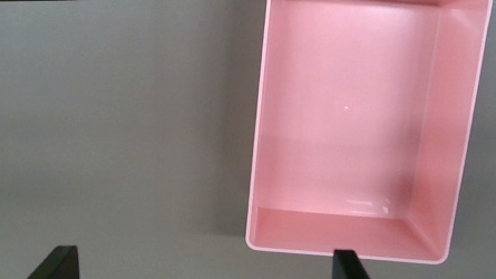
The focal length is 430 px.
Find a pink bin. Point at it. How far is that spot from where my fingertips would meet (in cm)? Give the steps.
Where the fingertips would meet: at (209, 257), depth ≈ 16.4 cm
Pink bin: at (370, 73), depth ≈ 57.8 cm
Forward = object depth - fingertip depth = 57.8 - 16.4 = 41.4 cm
Right of the fingertips ≈ 18.8 cm
Down from the fingertips ≈ -9.6 cm
Straight-line distance = √(forward² + right² + down²) = √(41.4² + 18.8² + (-9.6)²) = 46.5 cm
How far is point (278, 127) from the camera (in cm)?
59.2
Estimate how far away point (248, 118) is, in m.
0.589
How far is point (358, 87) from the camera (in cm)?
58.1
